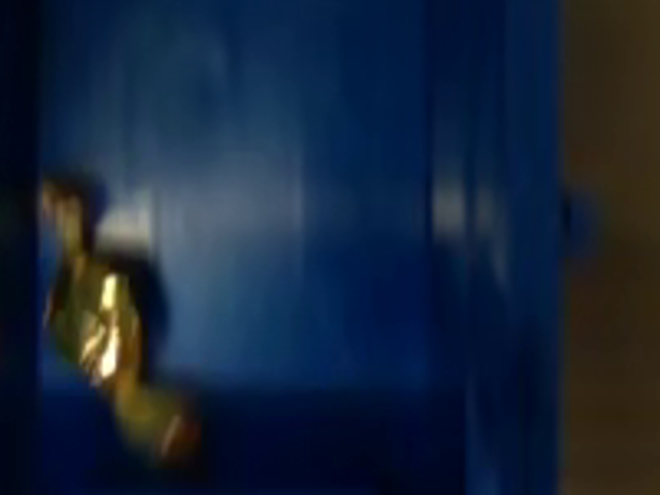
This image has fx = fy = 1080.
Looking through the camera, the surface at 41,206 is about 9 in away.
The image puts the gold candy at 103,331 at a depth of 9 in.
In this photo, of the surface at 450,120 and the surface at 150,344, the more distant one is the surface at 150,344.
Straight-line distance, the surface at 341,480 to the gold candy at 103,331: 2 in.
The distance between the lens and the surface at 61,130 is 9 in.
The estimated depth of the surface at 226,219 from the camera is 9 in.
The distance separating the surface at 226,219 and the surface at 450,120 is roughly 2 in.
